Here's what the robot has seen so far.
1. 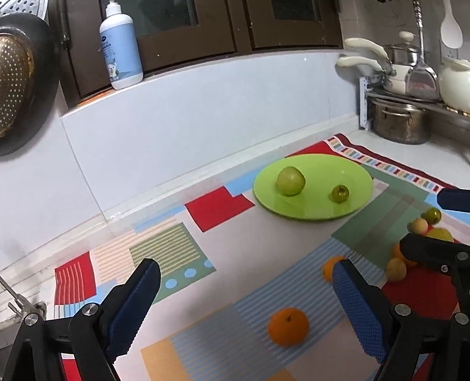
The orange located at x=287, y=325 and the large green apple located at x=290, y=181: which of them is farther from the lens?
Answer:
The large green apple.
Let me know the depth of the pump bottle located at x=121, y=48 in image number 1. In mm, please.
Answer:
297 millimetres.
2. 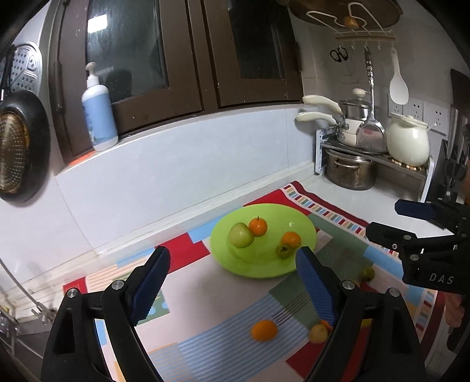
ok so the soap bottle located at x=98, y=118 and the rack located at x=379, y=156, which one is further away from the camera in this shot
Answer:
The rack.
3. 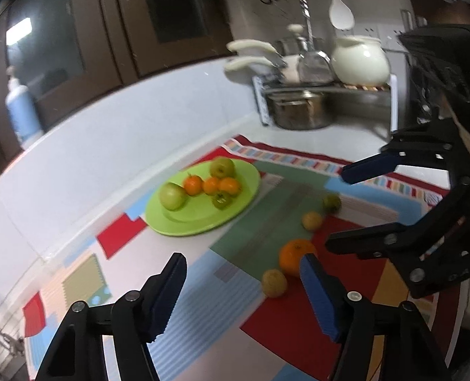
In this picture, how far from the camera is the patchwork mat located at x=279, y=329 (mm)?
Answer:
156 millimetres.
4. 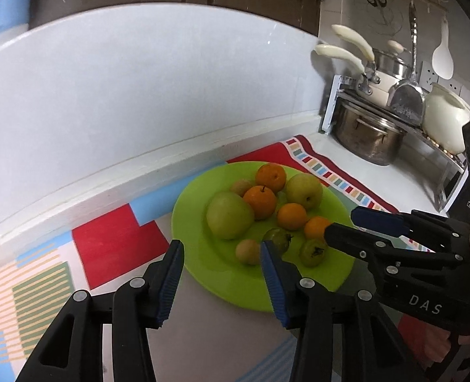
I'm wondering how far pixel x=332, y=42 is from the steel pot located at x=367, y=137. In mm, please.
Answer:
278 millimetres.
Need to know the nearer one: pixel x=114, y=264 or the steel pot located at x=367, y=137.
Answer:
Pixel x=114, y=264.
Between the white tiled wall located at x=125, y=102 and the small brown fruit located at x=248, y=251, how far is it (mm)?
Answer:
203 millimetres.
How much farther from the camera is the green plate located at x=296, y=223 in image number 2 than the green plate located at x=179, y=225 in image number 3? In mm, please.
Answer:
76 millimetres.
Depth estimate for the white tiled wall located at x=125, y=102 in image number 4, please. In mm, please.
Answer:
182 millimetres.
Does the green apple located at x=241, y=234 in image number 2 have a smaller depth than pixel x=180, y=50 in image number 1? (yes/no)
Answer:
Yes.
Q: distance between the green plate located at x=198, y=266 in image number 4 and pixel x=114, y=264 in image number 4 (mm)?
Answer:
94 millimetres.
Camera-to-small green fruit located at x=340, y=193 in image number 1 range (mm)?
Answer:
356 millimetres.
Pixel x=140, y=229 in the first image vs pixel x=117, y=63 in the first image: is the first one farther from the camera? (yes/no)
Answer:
Yes.
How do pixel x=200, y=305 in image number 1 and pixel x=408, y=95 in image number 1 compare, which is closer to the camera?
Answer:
Pixel x=200, y=305 in image number 1.
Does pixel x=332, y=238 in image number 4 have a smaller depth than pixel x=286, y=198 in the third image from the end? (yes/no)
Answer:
Yes.
